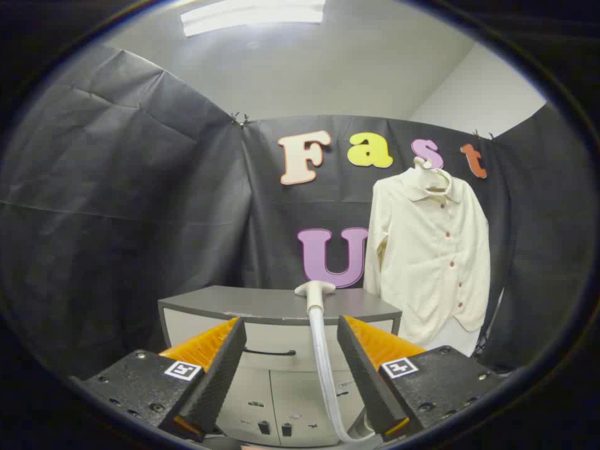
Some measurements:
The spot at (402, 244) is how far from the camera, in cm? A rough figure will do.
~50 cm.
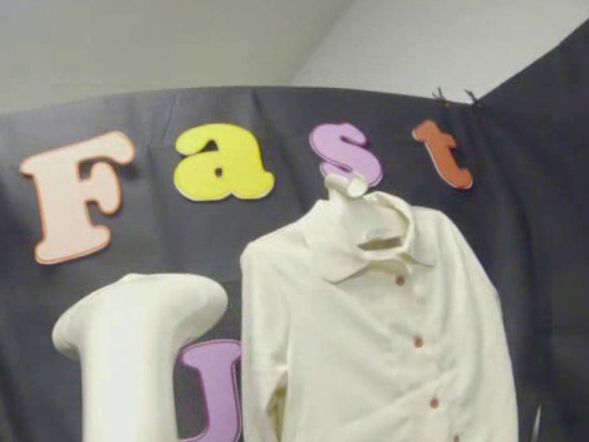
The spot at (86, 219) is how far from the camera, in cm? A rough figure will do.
~80 cm.
